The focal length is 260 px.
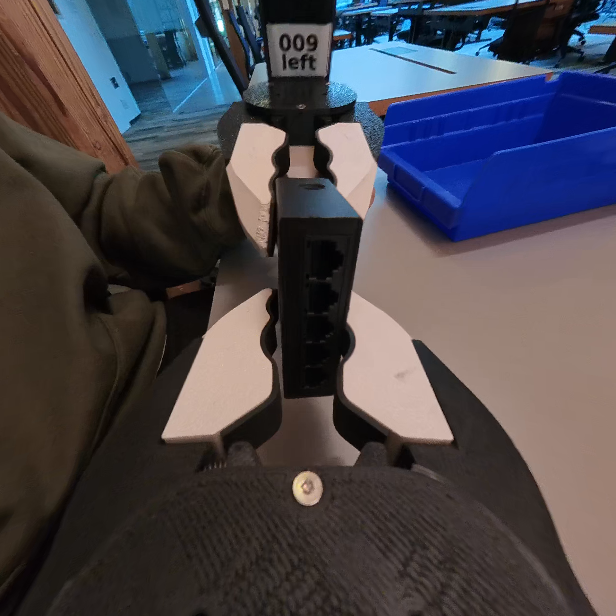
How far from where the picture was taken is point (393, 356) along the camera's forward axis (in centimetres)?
8.6

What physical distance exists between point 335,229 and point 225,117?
0.444 feet

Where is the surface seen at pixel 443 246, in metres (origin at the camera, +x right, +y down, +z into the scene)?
(0.163, -0.074, 0.310)

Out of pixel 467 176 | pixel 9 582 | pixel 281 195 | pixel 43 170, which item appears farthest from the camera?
pixel 467 176

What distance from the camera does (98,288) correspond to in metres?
0.242

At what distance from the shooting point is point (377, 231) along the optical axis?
345 mm

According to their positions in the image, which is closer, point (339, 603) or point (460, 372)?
point (339, 603)

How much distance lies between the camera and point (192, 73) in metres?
4.606

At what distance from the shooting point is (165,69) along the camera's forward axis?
4.387m

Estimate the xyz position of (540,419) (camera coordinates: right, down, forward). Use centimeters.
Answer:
(16.1, 7.7, 17.9)

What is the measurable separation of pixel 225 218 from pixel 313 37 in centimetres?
16.9

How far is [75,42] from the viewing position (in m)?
3.131

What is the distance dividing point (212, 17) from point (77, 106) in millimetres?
594

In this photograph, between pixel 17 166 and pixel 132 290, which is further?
pixel 132 290

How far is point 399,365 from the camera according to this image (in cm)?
8.3

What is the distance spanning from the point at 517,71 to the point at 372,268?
0.773 meters

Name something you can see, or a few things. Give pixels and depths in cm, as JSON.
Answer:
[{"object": "blue bin", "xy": [500, 160], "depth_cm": 23.1}]

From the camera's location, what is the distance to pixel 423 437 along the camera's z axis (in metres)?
0.063
